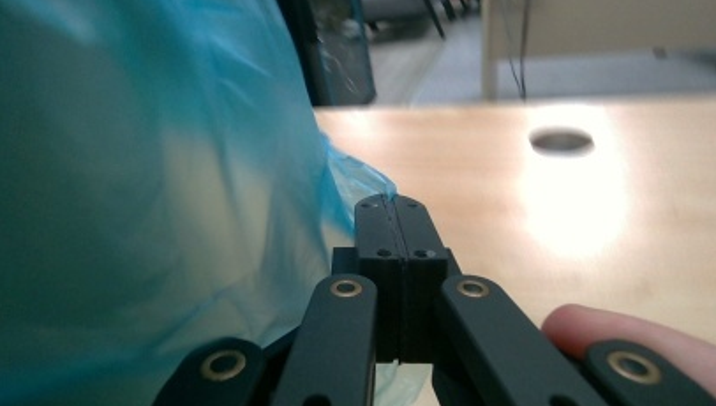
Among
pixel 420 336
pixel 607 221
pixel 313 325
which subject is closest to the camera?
pixel 313 325

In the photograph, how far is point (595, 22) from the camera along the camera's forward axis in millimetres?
1280

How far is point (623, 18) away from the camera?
125.2 centimetres

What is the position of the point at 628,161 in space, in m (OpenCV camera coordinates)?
(0.211, -0.032, 0.299)

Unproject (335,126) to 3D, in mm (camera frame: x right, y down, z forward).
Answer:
(-27, -92, 462)

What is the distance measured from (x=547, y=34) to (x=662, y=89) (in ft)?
2.730

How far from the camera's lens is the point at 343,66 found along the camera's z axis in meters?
1.693

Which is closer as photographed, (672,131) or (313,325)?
(313,325)

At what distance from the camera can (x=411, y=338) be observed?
0.276 feet

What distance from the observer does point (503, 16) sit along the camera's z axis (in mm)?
1368

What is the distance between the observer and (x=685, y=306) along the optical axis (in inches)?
7.66

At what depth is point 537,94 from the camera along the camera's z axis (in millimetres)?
1951

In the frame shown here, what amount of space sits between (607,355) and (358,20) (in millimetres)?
1946

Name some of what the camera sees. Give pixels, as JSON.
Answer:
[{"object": "covered bin wall", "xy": [141, 214]}]

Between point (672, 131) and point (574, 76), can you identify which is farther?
point (574, 76)

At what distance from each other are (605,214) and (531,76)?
7.094 feet

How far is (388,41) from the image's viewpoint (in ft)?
10.667

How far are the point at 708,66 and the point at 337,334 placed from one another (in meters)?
2.542
